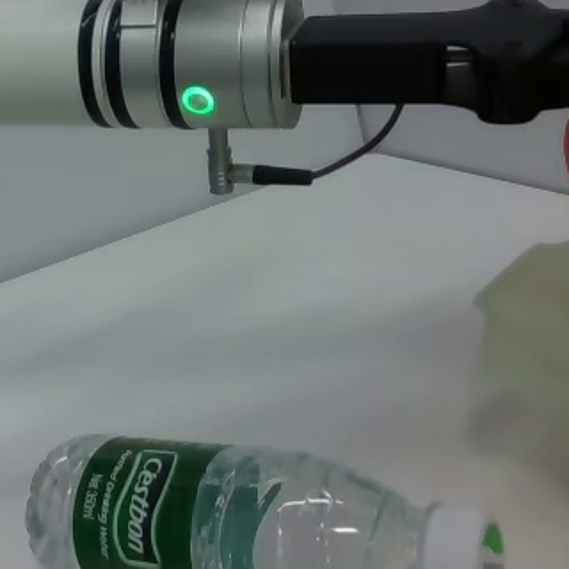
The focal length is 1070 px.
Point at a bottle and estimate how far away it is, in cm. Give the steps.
Pixel: (244, 534)
Opposite edges: (25, 515), (502, 558)
Apparent span = sqrt((502 - 25)^2 + (558 - 515)^2) = 479 px
Actual span ≈ 18.1 cm
Depth = focal length * actual span / apparent span = 1070 * 18.1 / 479 = 40.4 cm
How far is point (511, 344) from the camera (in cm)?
46.3
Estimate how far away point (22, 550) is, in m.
0.492
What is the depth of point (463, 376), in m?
0.537
